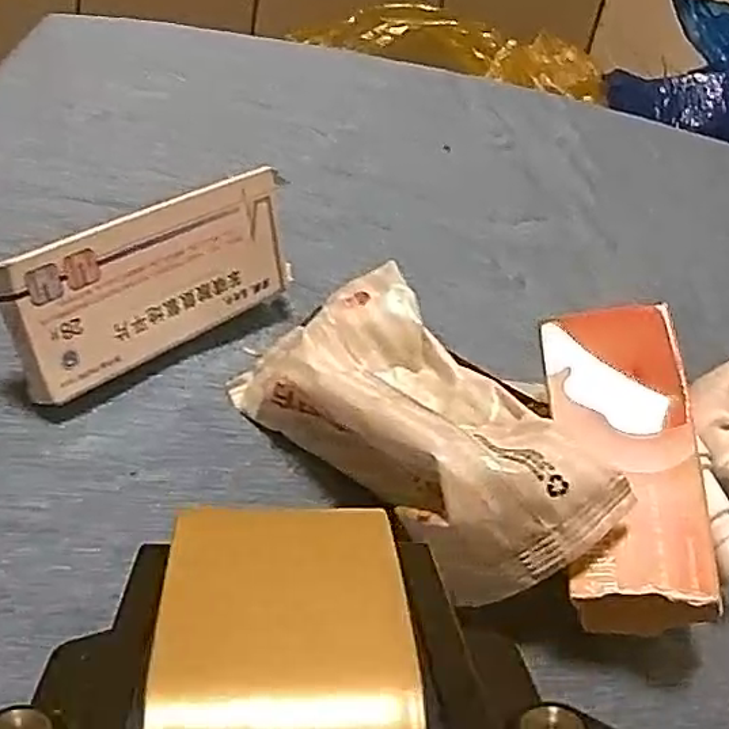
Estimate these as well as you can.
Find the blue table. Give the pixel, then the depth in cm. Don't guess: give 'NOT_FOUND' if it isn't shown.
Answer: (23, 511), 24.2 centimeters
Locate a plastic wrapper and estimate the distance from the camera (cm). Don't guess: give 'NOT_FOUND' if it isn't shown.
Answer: (417, 429), 23.3 centimeters
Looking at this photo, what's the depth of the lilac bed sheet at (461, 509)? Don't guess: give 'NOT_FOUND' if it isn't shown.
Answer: NOT_FOUND
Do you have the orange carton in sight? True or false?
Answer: True
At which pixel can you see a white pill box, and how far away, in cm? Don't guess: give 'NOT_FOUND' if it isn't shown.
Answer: (145, 300), 28.7 centimeters
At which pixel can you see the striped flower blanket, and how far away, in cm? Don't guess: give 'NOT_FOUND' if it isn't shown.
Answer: NOT_FOUND
